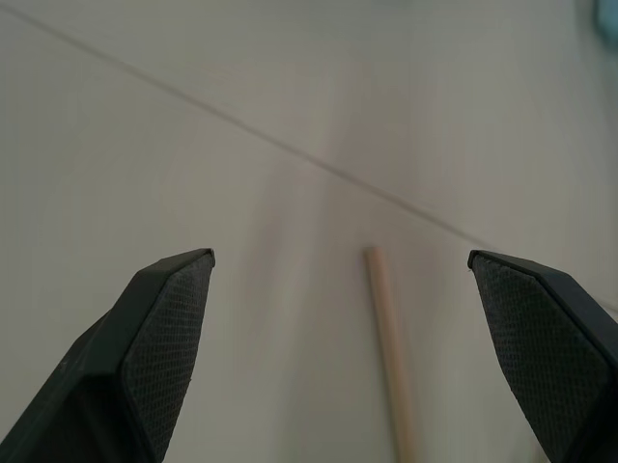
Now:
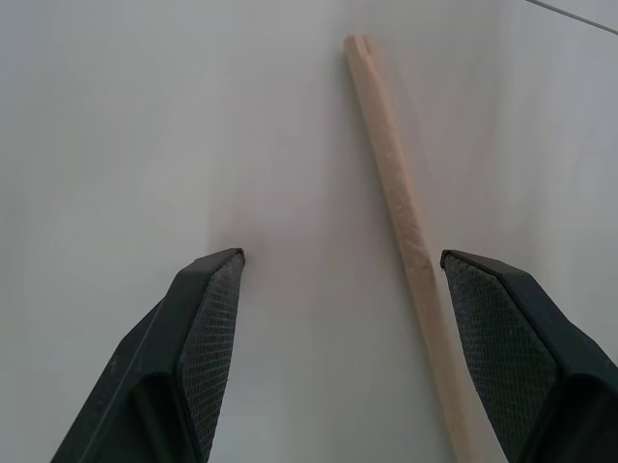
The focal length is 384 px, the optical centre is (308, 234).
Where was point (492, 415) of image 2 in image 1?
on the gripper
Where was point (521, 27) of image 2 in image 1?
[447, 252]
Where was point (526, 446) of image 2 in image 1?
on the gripper
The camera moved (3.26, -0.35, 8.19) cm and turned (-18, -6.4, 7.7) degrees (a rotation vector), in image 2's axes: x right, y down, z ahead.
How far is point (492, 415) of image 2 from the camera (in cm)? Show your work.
Same point in image 1: it moves with the camera, so can't triangulate
Estimated depth ≈ 7.4 cm
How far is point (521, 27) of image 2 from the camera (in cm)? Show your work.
Same point in image 1: (447, 252)
Lens distortion: small
Corrected for the turn = (447, 252) rotated by (18, 6.4, -7.7) degrees = (498, 103)
Disparity in y = 103 - 27 = 76 px
Pixels from centre = 103 - 234 = -131 px
Depth = (focal length × move down - pixels from centre × move ahead) / disparity = (384 × (-0.35) - (-131) × 8.19) / 76 = (-134.4 - (-1072.89)) / 76 = 938.49 / 76 = 12.3 cm
